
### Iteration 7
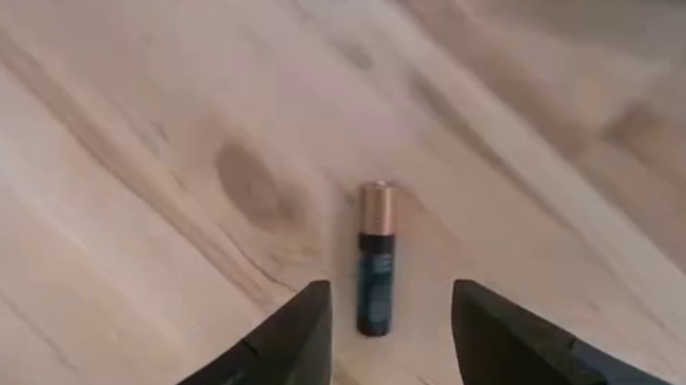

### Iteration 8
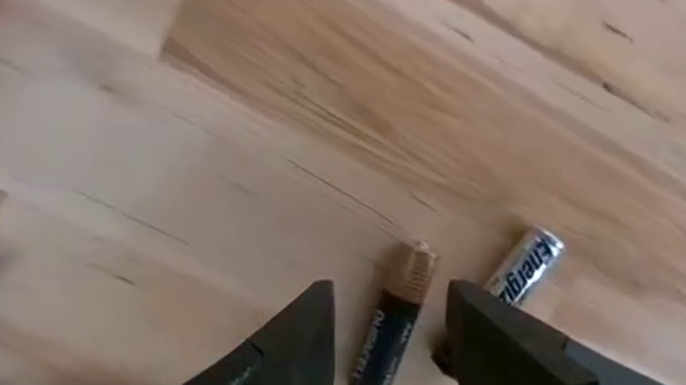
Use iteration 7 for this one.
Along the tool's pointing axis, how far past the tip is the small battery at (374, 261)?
It's 0.9 inches.


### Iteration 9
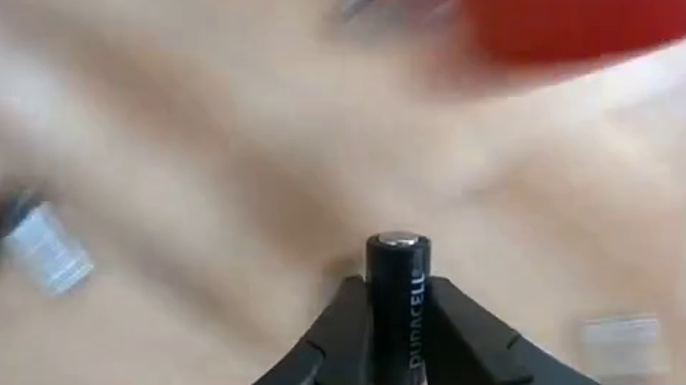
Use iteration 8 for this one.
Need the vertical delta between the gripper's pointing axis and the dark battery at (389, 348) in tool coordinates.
Roughly 0.6 inches down.

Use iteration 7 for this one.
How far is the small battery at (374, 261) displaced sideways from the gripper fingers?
Just about 0.2 inches left.

